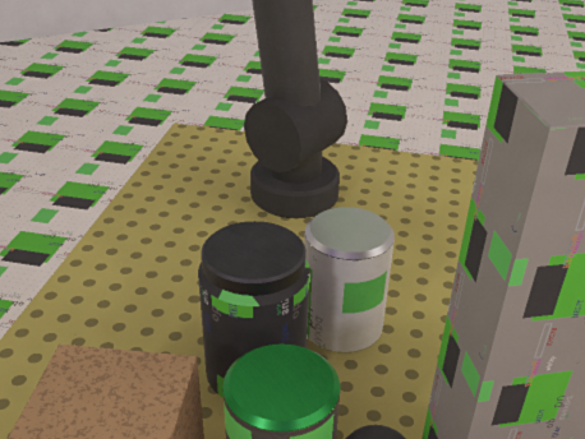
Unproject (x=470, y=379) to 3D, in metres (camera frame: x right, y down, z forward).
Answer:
(0.105, 0.094, 0.404)

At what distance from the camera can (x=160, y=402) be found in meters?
0.439

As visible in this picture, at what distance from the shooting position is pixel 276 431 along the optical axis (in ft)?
1.340

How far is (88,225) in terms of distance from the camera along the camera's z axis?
227.0cm

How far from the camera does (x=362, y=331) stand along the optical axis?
59.7 cm

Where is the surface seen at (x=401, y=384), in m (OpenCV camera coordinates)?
(0.092, 0.140, 0.582)

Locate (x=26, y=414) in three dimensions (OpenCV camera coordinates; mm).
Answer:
(-163, 120, 430)

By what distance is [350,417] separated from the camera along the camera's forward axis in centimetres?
55.1

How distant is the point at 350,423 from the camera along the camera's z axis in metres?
0.547

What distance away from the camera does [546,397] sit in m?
0.405

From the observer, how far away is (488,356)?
377mm

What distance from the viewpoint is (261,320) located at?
50.3 cm
